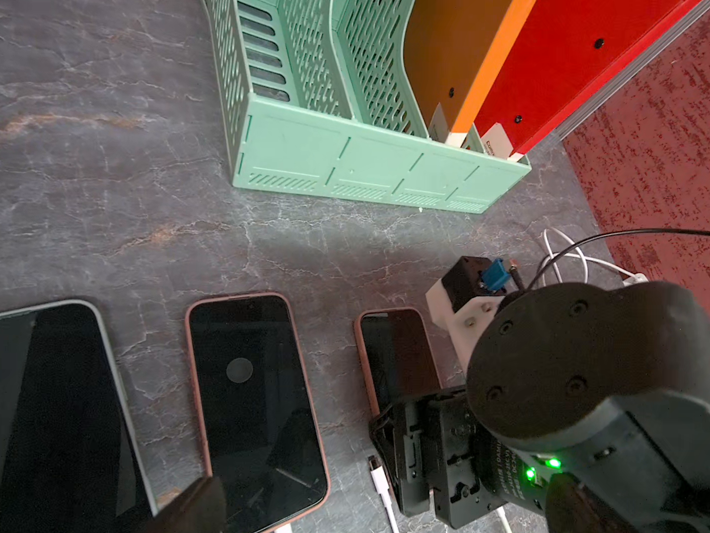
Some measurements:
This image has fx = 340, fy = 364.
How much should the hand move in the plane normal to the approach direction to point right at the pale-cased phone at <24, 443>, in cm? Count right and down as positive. (-18.5, 5.3)
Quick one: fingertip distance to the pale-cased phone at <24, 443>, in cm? 20.2
